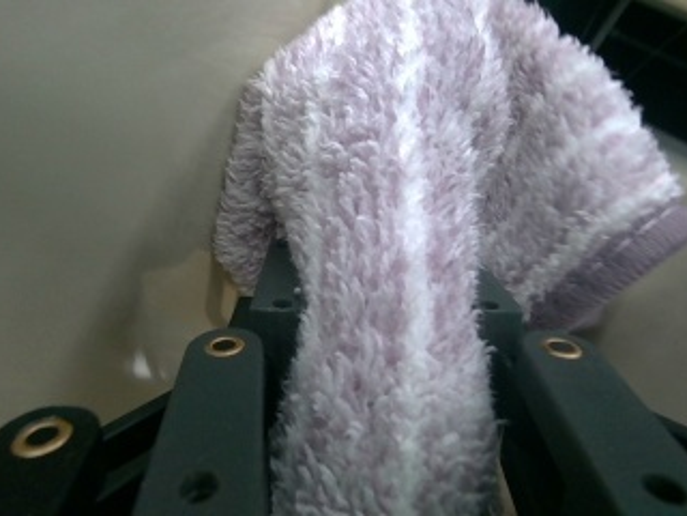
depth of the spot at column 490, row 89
about 9.9 cm
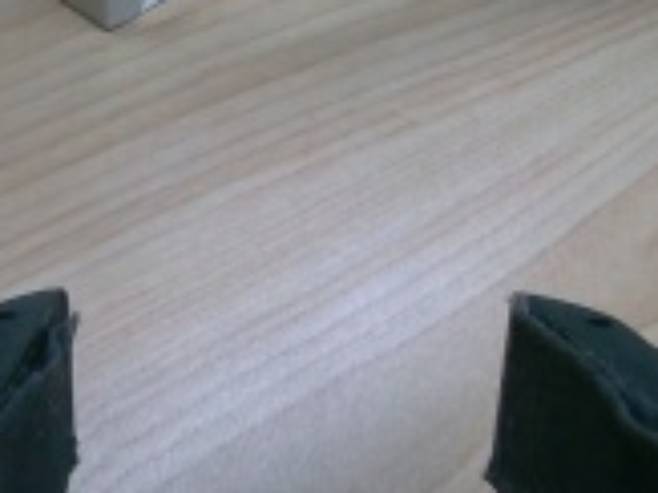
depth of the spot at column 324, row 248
about 15.7 cm
